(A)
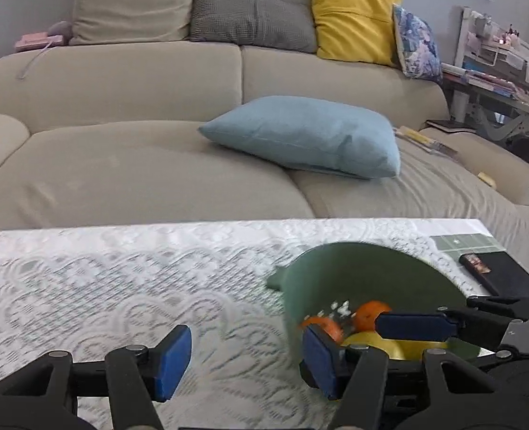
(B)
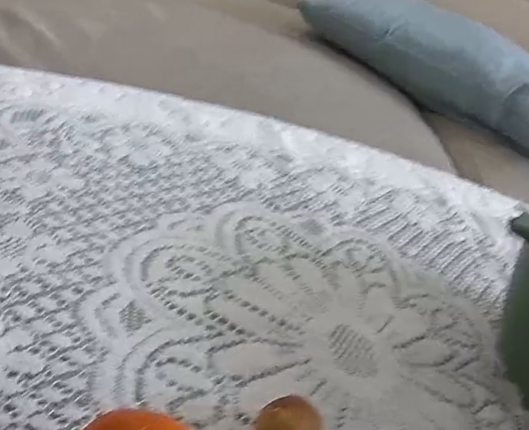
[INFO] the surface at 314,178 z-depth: 43.9 cm
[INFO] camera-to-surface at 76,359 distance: 21.7 cm
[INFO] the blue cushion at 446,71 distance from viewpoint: 74.4 cm
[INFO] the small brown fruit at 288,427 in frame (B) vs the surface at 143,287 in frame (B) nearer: the small brown fruit at 288,427 in frame (B)
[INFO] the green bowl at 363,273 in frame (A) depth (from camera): 38.3 cm
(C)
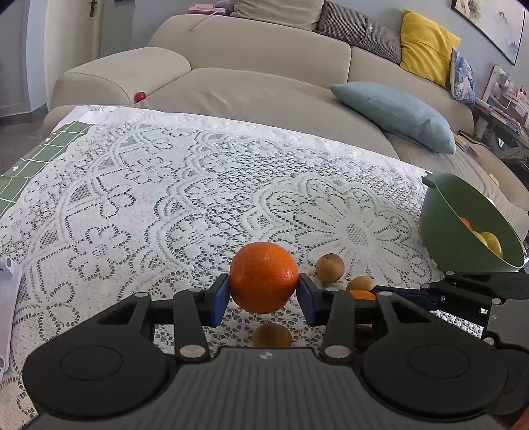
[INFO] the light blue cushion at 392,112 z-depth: 63.4 cm
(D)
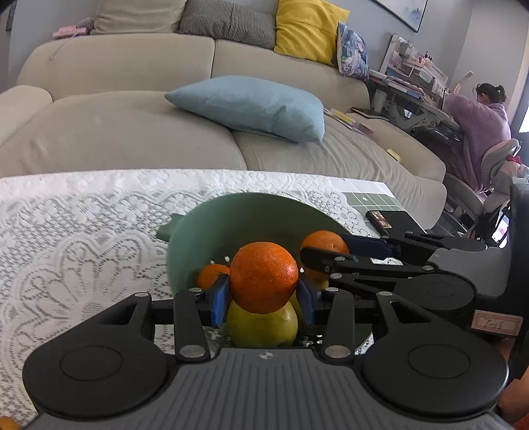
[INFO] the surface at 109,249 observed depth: 25.6 cm
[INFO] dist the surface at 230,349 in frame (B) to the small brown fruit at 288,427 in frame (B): 6.1 cm
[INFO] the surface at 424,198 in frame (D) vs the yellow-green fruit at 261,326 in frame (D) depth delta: 71.0 cm
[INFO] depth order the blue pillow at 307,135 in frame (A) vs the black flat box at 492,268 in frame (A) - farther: the blue pillow
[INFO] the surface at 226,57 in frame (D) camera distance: 94.6 cm
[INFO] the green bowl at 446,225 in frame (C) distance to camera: 23.0 cm
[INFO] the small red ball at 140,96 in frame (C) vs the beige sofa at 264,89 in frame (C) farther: the beige sofa
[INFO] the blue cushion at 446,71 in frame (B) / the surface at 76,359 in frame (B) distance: 67.4 cm
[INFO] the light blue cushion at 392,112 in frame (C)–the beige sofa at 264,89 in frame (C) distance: 40.0 cm
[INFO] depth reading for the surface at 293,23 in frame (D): 95.6 cm
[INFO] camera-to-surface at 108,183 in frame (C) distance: 25.7 cm
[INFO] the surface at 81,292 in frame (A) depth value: 36.7 cm
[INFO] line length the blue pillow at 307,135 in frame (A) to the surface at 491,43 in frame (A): 152.3 cm
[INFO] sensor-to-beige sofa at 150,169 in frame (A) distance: 68.6 cm
